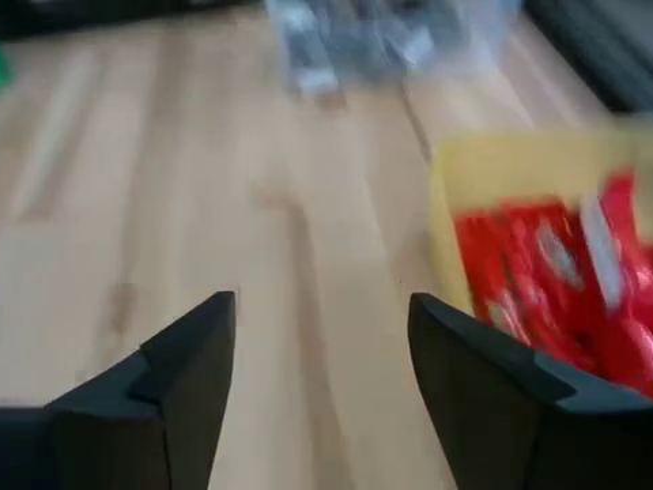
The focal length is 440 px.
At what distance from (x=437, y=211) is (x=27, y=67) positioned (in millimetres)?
457

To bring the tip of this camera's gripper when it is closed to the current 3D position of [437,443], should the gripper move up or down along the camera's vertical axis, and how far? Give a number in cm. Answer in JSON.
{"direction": "down", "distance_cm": 7.3}

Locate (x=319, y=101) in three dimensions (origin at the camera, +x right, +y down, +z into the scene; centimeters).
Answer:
(-0.7, -11.9, 36.8)

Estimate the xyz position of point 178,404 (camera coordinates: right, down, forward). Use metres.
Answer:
(-0.021, 0.023, 0.062)

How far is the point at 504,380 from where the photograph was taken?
72 mm

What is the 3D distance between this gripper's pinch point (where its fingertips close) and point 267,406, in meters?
0.131

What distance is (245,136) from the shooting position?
0.347 metres

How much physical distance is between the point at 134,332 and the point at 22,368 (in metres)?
0.065

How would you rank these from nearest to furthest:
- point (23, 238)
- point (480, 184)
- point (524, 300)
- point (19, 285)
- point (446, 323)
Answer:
point (446, 323) → point (524, 300) → point (480, 184) → point (19, 285) → point (23, 238)

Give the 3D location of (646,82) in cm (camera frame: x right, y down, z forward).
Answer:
(24.6, -12.5, 35.8)

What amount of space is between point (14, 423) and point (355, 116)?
0.344 m

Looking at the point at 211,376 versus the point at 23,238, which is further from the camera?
the point at 23,238

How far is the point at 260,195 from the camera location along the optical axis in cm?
30.8

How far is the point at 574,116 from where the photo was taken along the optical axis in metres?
0.337

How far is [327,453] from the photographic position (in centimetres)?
20.6

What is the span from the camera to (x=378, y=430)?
0.212 m

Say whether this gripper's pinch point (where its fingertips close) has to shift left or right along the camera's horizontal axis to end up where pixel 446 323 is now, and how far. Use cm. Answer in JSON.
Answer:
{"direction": "right", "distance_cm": 2.2}

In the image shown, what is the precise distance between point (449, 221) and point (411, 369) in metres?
0.079

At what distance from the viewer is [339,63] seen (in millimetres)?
364

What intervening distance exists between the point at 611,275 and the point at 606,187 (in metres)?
0.059

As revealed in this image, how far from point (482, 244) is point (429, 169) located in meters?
0.097

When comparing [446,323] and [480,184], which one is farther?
[480,184]

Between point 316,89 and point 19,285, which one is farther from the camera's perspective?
point 316,89

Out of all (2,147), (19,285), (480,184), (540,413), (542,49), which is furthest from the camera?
(542,49)

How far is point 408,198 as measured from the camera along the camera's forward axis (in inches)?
11.75

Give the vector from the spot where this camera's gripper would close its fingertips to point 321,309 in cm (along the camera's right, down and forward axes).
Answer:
(-0.5, 1.9, 14.2)

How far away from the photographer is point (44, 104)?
0.396m
